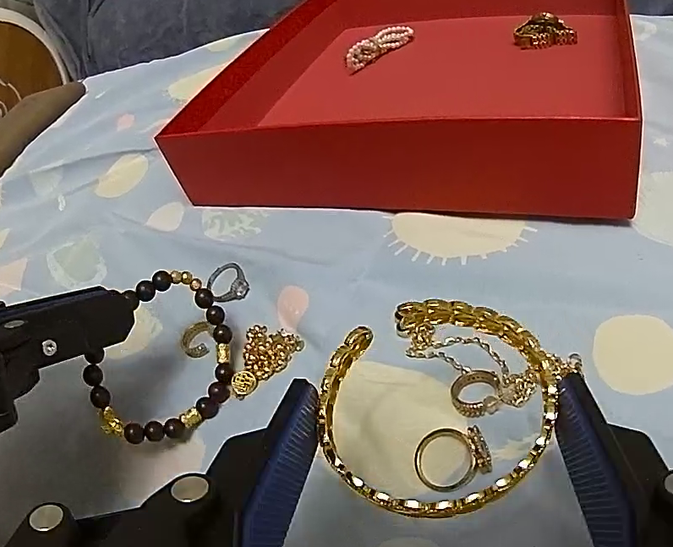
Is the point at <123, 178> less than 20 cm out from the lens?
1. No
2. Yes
1.
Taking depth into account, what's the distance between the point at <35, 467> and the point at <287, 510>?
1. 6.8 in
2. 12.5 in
1.
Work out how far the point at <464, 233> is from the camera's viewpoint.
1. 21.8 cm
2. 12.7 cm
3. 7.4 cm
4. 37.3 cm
1.
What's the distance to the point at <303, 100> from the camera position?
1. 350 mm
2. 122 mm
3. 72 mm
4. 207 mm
1.
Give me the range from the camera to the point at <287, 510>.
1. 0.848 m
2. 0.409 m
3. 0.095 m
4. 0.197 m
3.
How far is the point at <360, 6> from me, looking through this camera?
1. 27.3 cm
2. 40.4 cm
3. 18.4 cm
2.
